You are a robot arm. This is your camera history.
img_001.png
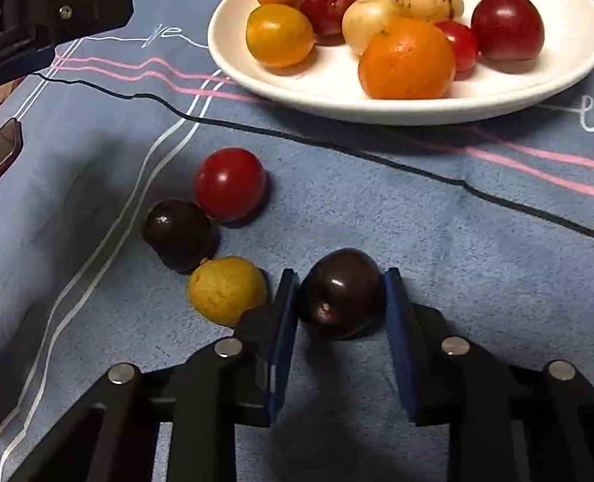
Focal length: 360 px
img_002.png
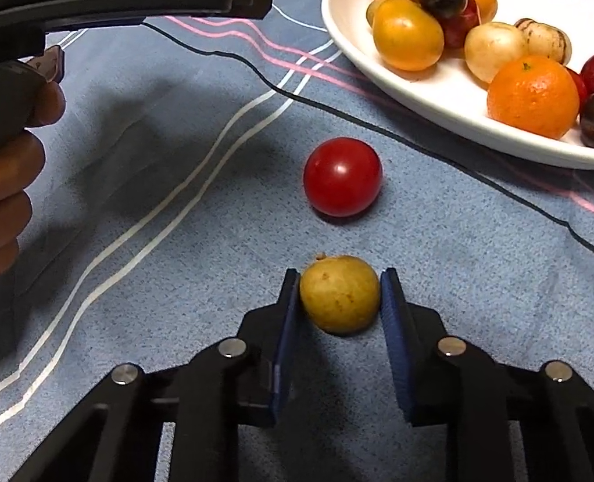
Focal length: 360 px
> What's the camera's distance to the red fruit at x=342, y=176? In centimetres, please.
~12.8 cm
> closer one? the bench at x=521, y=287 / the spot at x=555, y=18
the bench at x=521, y=287
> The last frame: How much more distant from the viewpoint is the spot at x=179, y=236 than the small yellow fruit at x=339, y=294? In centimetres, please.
~4.5 cm
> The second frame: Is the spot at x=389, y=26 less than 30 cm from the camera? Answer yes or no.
yes
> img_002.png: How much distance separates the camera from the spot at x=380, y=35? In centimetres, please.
~15.5 cm
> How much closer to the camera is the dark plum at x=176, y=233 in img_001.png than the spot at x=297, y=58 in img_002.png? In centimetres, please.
6.6 cm
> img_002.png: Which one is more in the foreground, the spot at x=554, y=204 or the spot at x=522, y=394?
the spot at x=522, y=394
